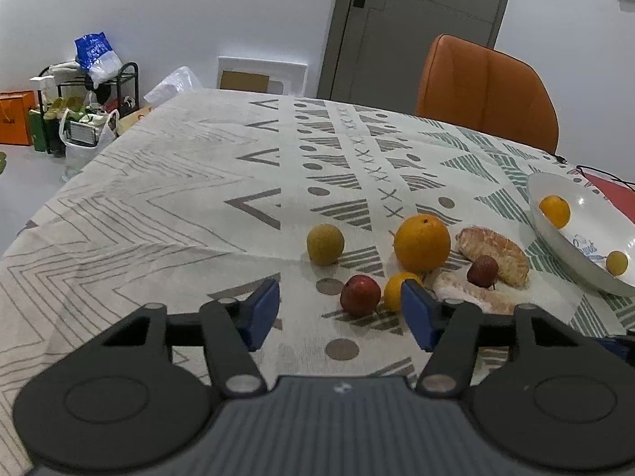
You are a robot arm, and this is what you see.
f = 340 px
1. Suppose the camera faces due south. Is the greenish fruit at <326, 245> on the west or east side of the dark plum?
east
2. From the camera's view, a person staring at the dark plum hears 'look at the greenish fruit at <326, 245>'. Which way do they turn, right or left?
left
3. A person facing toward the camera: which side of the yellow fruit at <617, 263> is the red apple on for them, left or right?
right
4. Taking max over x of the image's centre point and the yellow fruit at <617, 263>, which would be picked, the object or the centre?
the object
